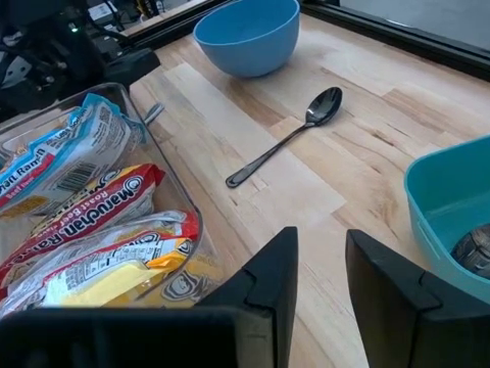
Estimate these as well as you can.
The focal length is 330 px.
How far ahead of the fingertips, in the direction they point, is the teal tub located at (474, 183)? Tell me briefly.
Answer:
155 millimetres in the pointing direction.
To point the jaws dead-on at the metal spoon located at (325, 105), how much should they move horizontally and vertically in the gripper's own frame? Answer in a sentence.
Answer:
I'd say 27 millimetres right and 8 millimetres up.
Determine if the end effector, advanced 220 millimetres along its pointing direction, would still be short of the metal spoon located at (325, 105). Return a boolean.
Answer:
true
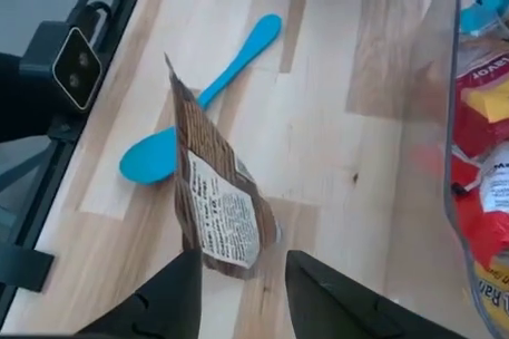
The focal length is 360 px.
How far ahead of the fingertips, in the direction they point, is the spoon located at (148, 161)? Tell me briefly.
Answer:
142 millimetres in the pointing direction.
